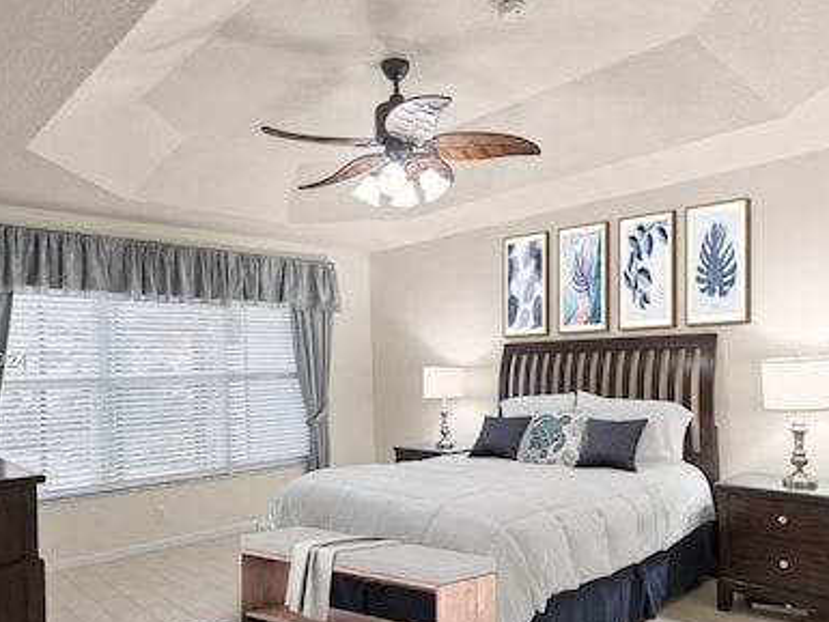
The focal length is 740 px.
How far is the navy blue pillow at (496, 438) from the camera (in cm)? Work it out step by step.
Endpoints: (469, 455), (530, 418)
Actual size ~ 46.1 cm
Apparent size = sqrt((530 - 469)**2 + (455 - 418)**2) = 71 px
Depth = focal length * actual size / apparent size = 740 * 46.1 / 71 = 480.5 cm
